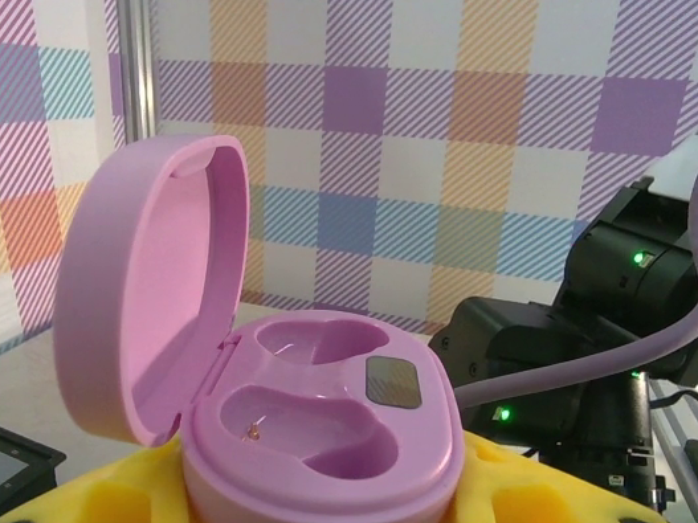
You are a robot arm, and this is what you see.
Question: Judge whether the lid near (155, 294) lies more than 5 centimeters away from the camera.
A. No
B. Yes
Answer: B

Question: The spot at pixel (600, 48) — depth?
A. 104.6 centimeters
B. 286.0 centimeters
C. 63.2 centimeters
D. 173.0 centimeters
Answer: C

Question: What's the depth to the spot at pixel (383, 514)?
A. 11.3 centimeters
B. 5.7 centimeters
C. 2.9 centimeters
Answer: B

Question: Estimate depth: the spot at pixel (437, 217).
A. 50.5 centimeters
B. 73.9 centimeters
Answer: B

